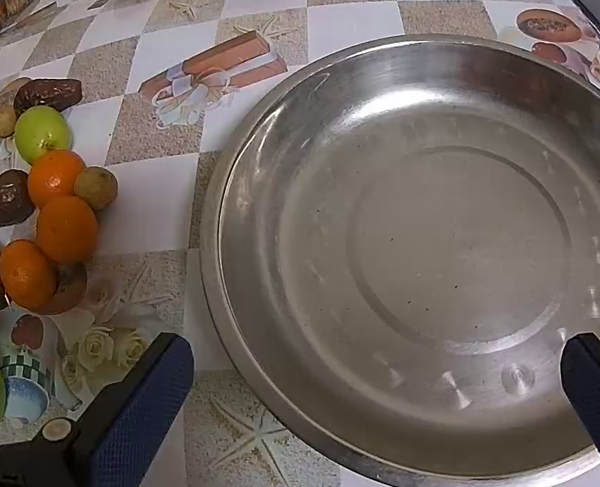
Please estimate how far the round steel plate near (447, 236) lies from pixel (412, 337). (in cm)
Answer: About 5.3 centimetres.
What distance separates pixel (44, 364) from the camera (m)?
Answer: About 0.194 metres.
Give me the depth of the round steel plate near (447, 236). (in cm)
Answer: About 19.9 centimetres.
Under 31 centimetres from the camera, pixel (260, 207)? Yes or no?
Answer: Yes.
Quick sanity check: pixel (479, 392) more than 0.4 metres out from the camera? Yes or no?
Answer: No.
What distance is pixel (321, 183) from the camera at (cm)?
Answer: About 22.2 centimetres.
